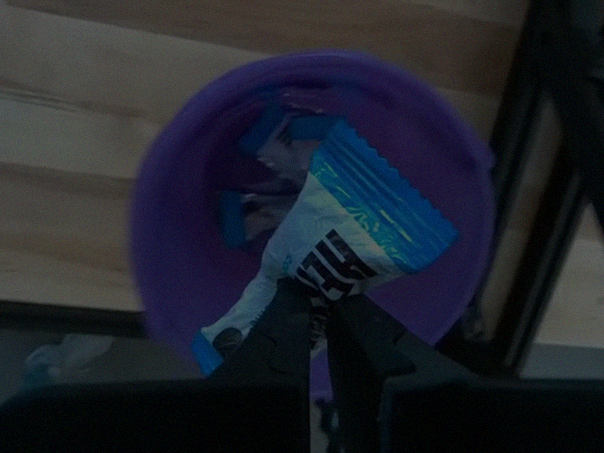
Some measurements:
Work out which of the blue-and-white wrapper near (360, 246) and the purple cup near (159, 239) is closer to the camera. The blue-and-white wrapper
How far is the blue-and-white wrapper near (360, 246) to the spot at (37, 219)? 0.248 m
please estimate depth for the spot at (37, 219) 0.255 m
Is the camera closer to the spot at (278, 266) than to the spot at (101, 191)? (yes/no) Yes
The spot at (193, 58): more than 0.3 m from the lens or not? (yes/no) No
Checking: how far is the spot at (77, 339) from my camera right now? 0.282 m
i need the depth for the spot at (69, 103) 0.237 m
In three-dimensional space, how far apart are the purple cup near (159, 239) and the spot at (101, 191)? 0.109 m
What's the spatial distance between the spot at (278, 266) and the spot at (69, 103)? 0.209 m
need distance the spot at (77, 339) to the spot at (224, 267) 0.134 m
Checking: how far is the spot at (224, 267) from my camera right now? 0.239 m
